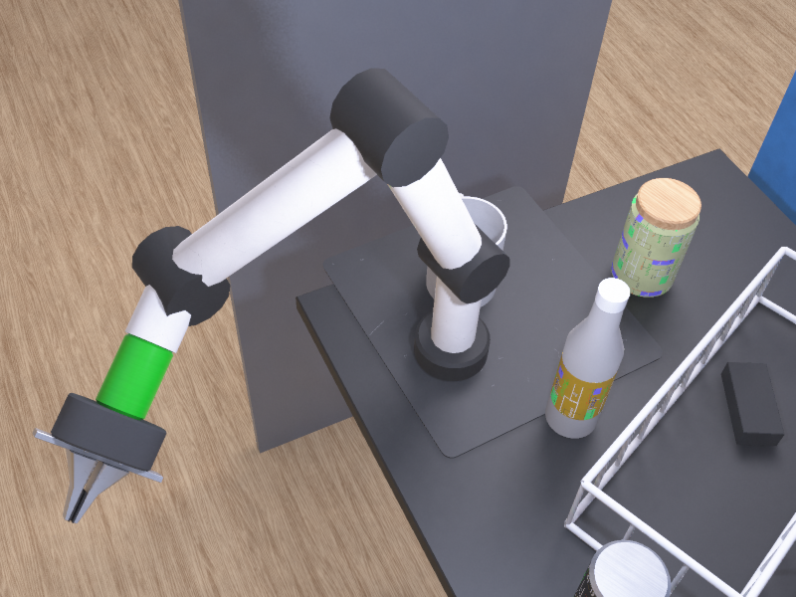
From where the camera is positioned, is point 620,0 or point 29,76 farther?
point 620,0

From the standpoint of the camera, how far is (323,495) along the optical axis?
6.588 ft

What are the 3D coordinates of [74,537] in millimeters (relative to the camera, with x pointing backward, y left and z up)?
(-1931, 667, -493)

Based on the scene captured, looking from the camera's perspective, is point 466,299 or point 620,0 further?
point 620,0

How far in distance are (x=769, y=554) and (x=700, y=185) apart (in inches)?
21.62

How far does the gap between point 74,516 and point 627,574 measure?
1.669ft

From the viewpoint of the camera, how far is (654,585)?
2.771 feet

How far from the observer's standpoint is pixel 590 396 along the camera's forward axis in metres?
0.989

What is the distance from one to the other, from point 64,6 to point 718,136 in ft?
6.889

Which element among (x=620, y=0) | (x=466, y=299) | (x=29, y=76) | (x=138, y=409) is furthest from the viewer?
(x=620, y=0)

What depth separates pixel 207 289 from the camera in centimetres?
88.9

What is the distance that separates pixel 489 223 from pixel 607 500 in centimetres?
38.9

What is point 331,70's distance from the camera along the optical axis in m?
1.349

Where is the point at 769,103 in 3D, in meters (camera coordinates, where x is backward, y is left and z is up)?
(-2.853, -1.131, 0.592)

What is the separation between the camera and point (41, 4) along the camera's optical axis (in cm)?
304.4

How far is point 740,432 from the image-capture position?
41.37 inches

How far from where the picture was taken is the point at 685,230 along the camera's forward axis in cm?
109.5
